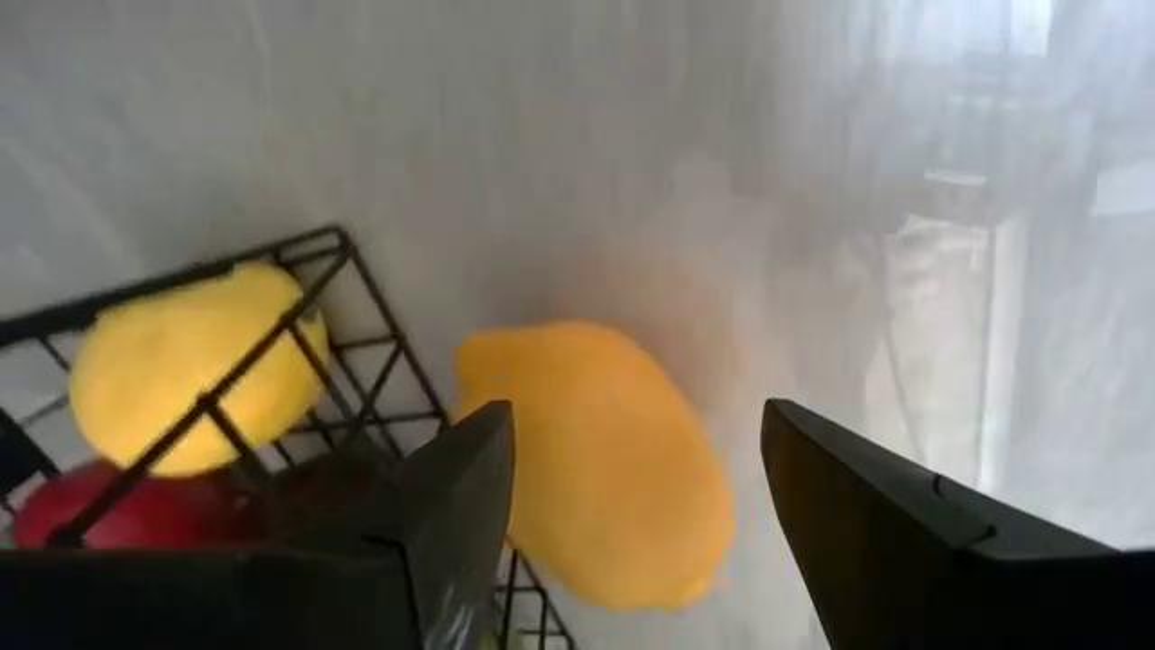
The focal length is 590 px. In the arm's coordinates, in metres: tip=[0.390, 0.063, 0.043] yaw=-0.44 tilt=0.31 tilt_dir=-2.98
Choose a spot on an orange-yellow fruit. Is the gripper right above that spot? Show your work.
Orange-yellow fruit: pixel (623, 499)
Spot straight below the gripper: (665, 349)
Gap right in the image ≈ -0.003 m
Gap up in the image ≈ -0.019 m
Image right, in the arm's axes = (cos(yaw), sin(yaw)) = (cos(-0.44), sin(-0.44)) = (0.905, -0.426)
Image up, in the arm's axes = (-sin(yaw), cos(yaw)) = (0.426, 0.905)
Move = gap right · image right + gap up · image up = -0.003 · (0.905, -0.426) + (-0.019) · (0.426, 0.905) = (-0.011, -0.016) m
New position = tip + move = (0.390, 0.063) + (-0.011, -0.016) = (0.379, 0.047) m
Distance to move = √((-0.011)² + (-0.016)²) = 0.019 m
Lined up (within 0.02 m)? 0.019 < 0.02, so yes
